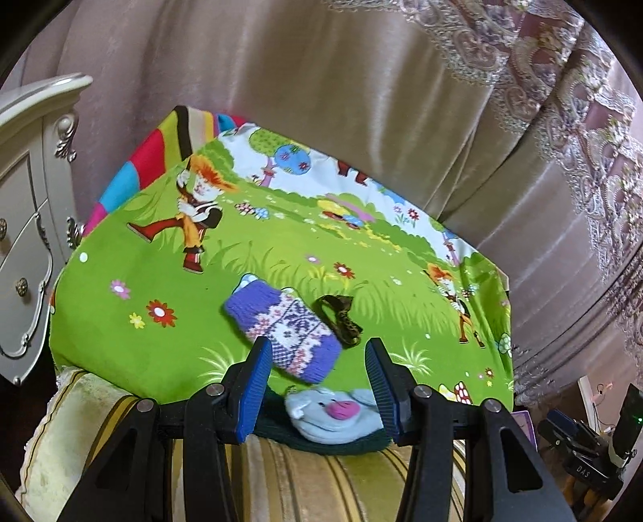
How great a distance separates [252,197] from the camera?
1.468ft

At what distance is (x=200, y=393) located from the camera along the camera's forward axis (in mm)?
72

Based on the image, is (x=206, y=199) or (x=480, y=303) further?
(x=480, y=303)

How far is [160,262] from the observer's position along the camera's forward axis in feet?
0.836

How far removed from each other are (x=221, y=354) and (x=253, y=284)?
0.089 metres

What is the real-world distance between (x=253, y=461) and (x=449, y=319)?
47.7cm

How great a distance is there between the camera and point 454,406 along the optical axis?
68 mm

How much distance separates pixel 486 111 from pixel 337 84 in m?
0.402

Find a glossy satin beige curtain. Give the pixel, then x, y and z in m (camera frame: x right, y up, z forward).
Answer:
(321, 80), at (0.011, 0.444, 0.430)

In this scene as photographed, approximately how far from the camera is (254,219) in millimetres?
401

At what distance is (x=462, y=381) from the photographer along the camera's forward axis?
361mm

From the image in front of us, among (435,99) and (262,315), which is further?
(435,99)

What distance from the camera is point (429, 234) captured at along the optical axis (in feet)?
2.367

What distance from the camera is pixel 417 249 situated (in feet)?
2.104

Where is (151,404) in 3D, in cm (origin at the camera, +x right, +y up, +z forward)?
(-5.7, -4.4, 6.3)

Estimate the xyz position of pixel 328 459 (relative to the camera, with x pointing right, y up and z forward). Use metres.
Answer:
(0.010, -0.149, 0.163)

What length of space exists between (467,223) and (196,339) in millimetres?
832

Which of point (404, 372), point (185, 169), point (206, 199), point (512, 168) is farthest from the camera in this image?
point (512, 168)

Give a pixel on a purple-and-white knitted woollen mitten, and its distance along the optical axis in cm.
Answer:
[281, 329], 25.2 cm
